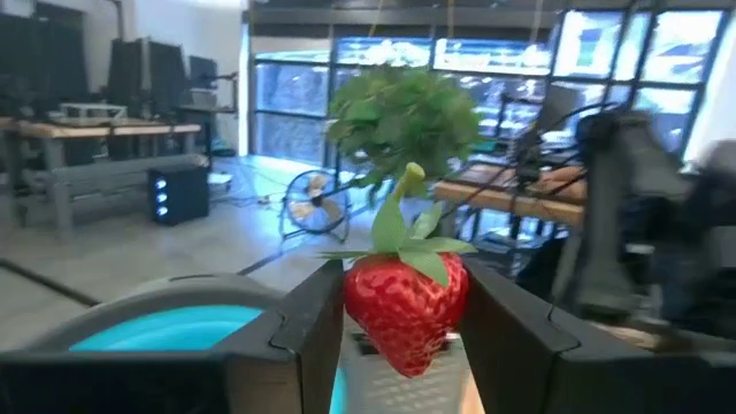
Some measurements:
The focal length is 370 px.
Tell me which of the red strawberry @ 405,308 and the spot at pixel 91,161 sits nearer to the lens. red strawberry @ 405,308
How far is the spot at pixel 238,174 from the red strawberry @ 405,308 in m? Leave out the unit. 4.99
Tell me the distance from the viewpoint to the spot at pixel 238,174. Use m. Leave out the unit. 4.76
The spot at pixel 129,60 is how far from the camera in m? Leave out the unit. 3.55
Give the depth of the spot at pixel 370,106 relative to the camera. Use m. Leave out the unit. 0.44
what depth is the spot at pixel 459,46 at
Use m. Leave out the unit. 3.82
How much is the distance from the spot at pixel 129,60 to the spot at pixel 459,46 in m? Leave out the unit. 3.25
